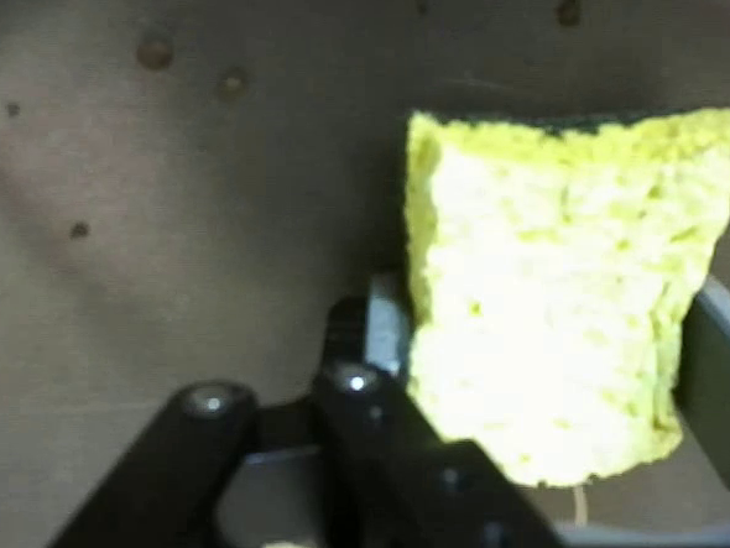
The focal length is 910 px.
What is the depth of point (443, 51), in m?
0.15
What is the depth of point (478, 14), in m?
0.15
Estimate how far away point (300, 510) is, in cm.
11.9
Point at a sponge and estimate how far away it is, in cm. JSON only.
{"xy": [569, 275], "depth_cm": 14.0}
